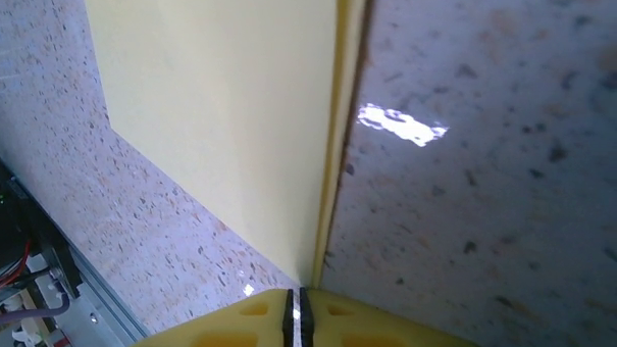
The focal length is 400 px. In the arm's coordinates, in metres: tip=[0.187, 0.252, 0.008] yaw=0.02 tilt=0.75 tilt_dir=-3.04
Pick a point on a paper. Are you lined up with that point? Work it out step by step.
Paper: at (220, 63)
Where the gripper would land, going straight down: (305, 302)
Error right in the picture ~ -0.023 m
Error up in the picture ~ 0.053 m
Picture right, in the arm's axes = (cos(yaw), sin(yaw)) = (cos(0.02), sin(0.02)) = (1.000, 0.020)
Picture up, in the arm's axes = (-sin(yaw), cos(yaw)) = (-0.020, 1.000)
Move = error right * picture right + error up * picture up = -0.023 * (1.000, 0.020) + 0.053 * (-0.020, 1.000) = (-0.024, 0.053) m
Goal = tip + move = (0.187, 0.252) + (-0.024, 0.053) = (0.163, 0.305) m
Length of the move = sqrt((-0.024)**2 + 0.053**2) = 0.058 m
Lined up (within 0.02 m)? 0.058 >= 0.02, so no
